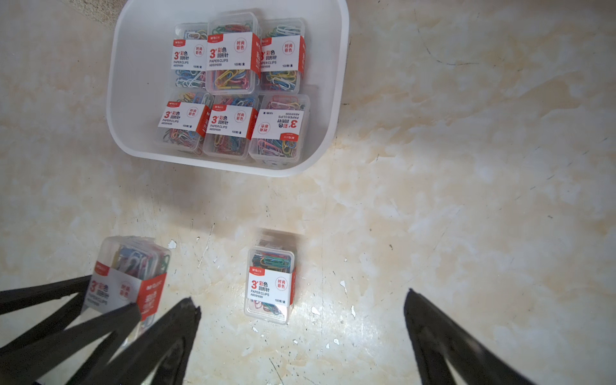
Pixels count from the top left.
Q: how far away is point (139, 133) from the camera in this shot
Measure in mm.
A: I'd say 249mm.
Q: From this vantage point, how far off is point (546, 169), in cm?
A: I'd say 19.3cm.
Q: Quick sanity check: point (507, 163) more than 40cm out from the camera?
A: No.
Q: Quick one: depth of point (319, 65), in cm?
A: The camera is 24.4cm from point (319, 65).
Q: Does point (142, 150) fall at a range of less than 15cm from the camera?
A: No.
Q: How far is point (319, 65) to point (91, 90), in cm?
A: Just about 35.0cm.
